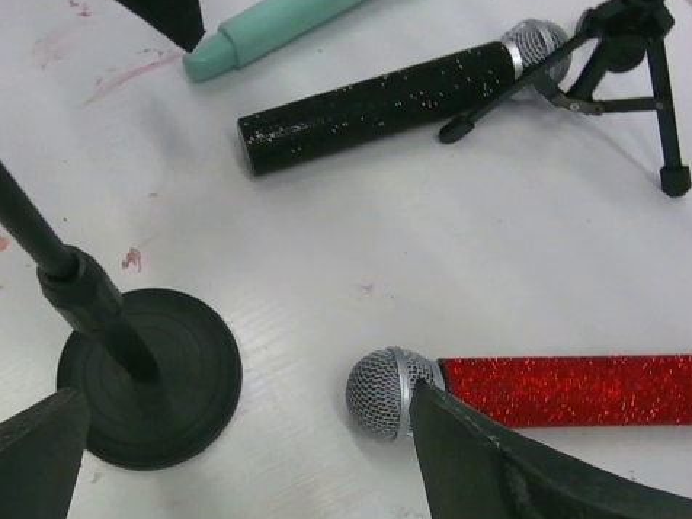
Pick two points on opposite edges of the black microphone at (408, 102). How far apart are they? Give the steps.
Physical span ≈ 3.7 cm
Opposite edges: (398, 72), (416, 125)
Apparent span = √((416 − 398)² + (125 − 72)²) = 56 px
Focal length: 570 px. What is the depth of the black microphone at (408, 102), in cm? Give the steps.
Depth = focal length × physical span ÷ apparent span = 570 × 3.7 ÷ 56 = 37.7 cm
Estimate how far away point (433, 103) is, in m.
0.375
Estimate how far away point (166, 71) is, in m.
0.429
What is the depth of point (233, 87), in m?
0.422
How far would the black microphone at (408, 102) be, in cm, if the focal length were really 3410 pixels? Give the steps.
Depth = focal length × physical span ÷ apparent span = 3410 × 3.7 ÷ 56 = 225.3 cm
